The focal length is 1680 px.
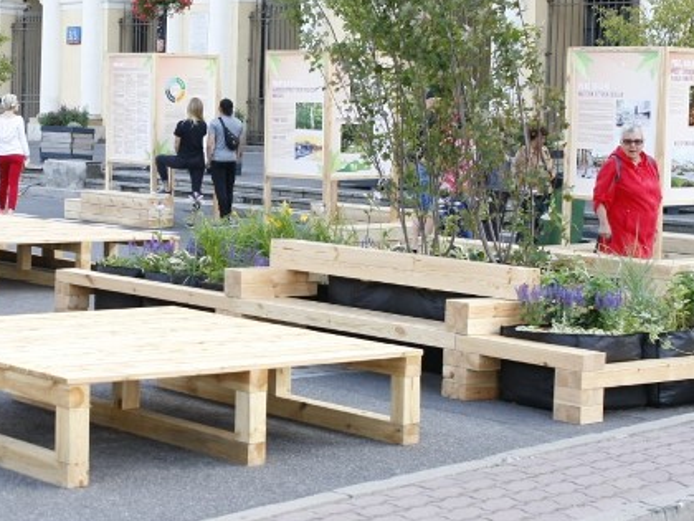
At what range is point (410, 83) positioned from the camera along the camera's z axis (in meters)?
11.2

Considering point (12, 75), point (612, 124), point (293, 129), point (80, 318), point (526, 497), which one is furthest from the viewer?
point (12, 75)

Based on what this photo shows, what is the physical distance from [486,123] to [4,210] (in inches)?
488

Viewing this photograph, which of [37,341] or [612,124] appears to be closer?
[37,341]

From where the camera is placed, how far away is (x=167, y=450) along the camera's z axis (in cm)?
815

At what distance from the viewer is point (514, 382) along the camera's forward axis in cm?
978

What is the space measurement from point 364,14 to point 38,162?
80.9 ft

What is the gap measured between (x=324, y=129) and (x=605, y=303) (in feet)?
35.3

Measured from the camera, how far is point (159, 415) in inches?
329

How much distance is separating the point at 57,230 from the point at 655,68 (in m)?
5.76

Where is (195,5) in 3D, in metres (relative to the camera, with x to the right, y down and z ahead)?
(-3.18, -5.37, 35.09)

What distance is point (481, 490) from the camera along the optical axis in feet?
24.2

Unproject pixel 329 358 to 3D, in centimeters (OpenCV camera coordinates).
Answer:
(-8, 46, 797)

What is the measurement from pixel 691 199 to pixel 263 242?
240 inches

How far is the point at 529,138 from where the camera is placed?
40.0 feet

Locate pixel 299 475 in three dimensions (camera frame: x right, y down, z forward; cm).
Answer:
(-22, 98, 771)

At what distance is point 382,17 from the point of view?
1115 cm

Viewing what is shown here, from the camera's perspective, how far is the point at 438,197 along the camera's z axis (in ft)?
37.0

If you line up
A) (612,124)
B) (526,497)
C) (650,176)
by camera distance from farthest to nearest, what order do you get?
1. (612,124)
2. (650,176)
3. (526,497)

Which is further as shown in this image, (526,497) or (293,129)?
(293,129)

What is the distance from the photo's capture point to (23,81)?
1642 inches

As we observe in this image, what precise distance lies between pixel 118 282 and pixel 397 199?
1995mm

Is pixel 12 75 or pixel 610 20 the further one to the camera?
pixel 12 75
